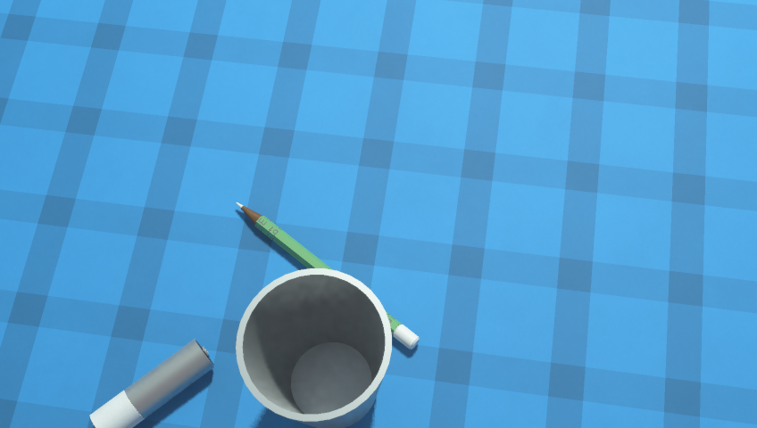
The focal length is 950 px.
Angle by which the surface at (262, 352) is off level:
83°
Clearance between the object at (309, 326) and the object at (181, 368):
4 cm
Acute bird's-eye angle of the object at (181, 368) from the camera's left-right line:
38°
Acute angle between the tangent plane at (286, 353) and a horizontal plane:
83°
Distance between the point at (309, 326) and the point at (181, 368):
7 cm
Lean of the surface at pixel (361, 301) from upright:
7°
